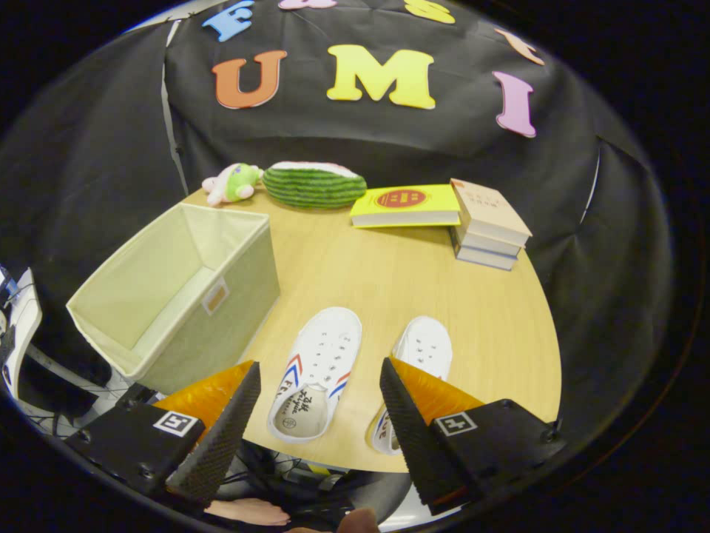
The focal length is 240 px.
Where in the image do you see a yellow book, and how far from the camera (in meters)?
[405,205], 0.572 meters

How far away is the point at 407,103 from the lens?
0.616 m

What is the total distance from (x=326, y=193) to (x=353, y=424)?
1.893 feet

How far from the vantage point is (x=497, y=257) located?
0.523 meters

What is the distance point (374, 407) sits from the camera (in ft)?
0.909

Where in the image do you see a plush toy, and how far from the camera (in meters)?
(231, 183), 0.612 meters

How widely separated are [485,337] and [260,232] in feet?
1.382

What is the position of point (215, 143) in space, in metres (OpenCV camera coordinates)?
(-0.569, -0.621, 0.784)

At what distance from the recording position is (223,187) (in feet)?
1.999

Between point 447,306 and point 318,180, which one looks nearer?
point 447,306

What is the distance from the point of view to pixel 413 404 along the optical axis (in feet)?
0.299

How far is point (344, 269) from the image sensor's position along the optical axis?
0.487 m

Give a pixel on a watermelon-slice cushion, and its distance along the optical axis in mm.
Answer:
(315, 185), 585 mm

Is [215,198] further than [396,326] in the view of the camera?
Yes

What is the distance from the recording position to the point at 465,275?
0.510 meters

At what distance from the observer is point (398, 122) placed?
0.673m

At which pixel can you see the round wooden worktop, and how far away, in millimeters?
(389, 274), 487 millimeters

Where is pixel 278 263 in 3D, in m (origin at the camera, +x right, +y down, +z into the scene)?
(-0.157, -0.007, 0.481)

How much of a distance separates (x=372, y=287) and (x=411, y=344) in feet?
0.597

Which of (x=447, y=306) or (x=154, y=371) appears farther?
(x=447, y=306)

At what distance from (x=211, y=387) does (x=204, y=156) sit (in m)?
1.148
